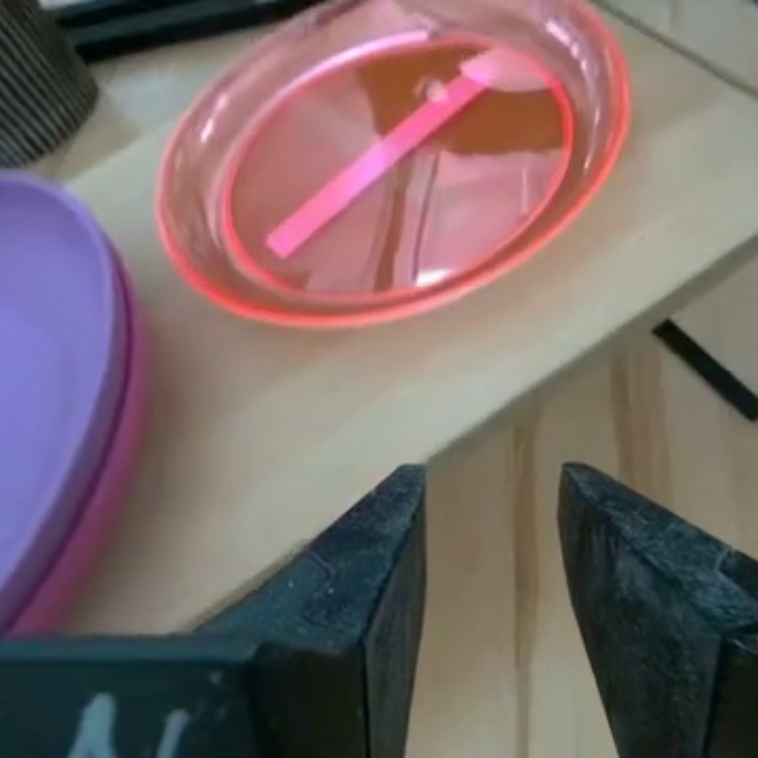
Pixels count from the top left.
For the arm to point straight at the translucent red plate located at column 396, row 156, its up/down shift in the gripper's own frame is 50 millimeters up.
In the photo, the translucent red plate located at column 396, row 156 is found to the left of the gripper.
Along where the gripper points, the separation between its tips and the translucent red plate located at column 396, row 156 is 145 millimeters.
